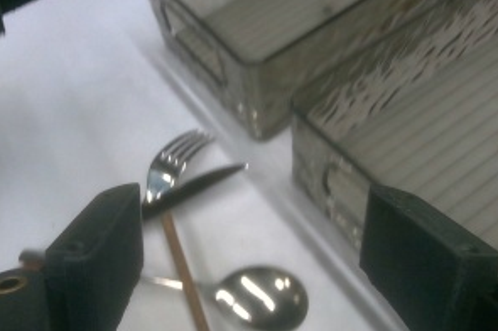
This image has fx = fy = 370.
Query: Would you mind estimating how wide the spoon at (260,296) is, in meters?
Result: About 0.035m.
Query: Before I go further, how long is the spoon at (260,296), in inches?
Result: Roughly 2.2in.
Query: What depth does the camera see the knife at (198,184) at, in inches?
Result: That's 9.5in.
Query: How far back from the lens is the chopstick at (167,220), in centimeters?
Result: About 24.7cm.
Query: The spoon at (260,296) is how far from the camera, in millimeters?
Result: Estimated at 216mm.
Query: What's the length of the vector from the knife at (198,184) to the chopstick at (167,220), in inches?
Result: The distance is about 1.3in.
